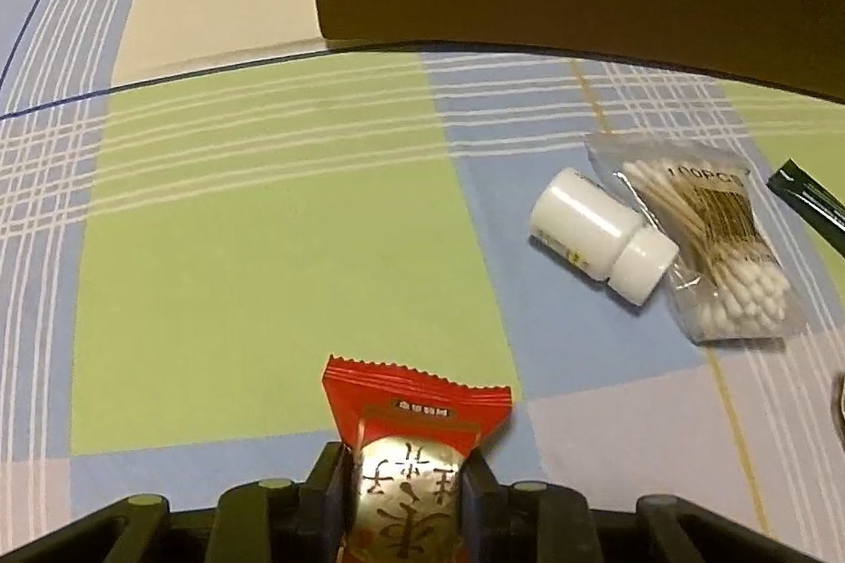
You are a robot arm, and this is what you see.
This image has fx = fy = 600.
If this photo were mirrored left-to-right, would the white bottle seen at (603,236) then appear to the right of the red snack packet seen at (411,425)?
no
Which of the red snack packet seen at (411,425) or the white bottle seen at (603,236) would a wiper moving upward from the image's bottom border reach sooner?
the red snack packet
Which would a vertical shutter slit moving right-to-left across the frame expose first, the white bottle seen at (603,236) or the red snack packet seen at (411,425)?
the white bottle
